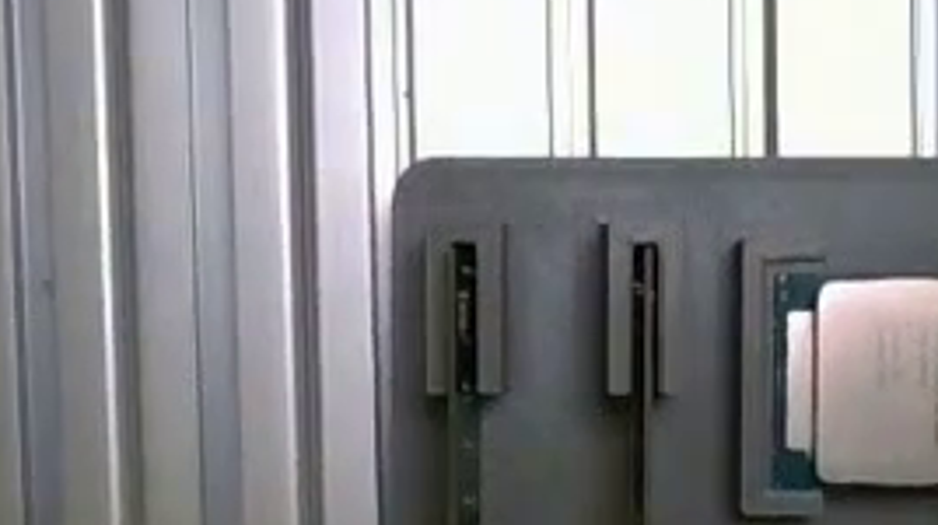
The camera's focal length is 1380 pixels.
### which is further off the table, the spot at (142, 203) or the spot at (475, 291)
the spot at (475, 291)

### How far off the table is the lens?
0.303m

